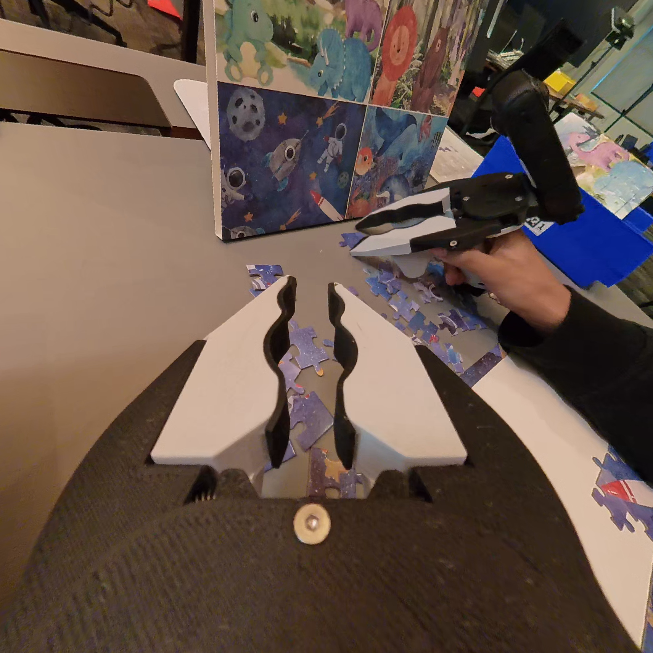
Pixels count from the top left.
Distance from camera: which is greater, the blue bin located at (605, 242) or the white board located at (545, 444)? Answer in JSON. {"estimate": "blue bin"}
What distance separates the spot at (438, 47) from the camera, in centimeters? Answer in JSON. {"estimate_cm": 29.6}
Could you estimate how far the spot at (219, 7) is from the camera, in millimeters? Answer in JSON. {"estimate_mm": 167}
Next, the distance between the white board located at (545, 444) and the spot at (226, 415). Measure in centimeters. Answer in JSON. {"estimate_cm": 32.1}
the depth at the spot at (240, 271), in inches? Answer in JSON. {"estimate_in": 9.9}
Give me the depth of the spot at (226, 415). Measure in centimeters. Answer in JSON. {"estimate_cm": 7.3}
